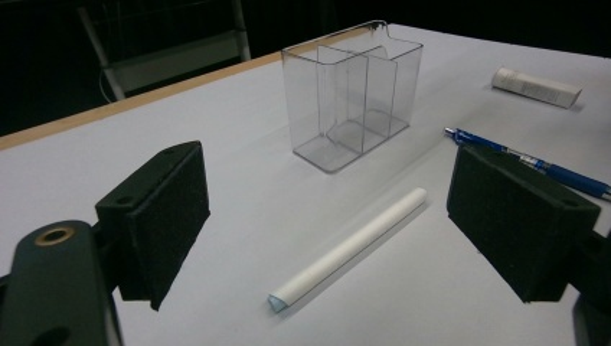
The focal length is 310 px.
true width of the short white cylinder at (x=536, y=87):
27 millimeters
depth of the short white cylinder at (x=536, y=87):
365 millimeters
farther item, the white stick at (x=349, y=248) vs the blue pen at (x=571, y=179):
the blue pen
